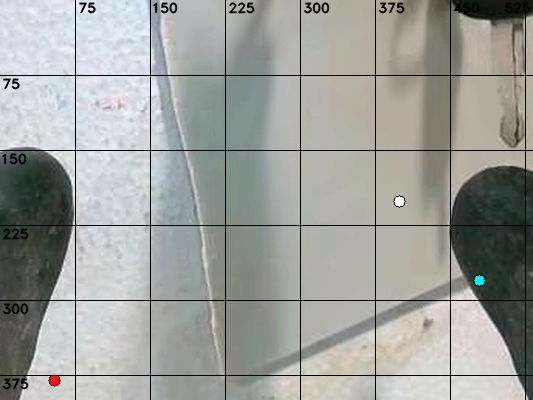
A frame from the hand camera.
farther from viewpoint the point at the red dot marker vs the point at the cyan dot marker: point at the red dot marker
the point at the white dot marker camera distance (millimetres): 241
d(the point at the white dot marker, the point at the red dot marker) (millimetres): 135
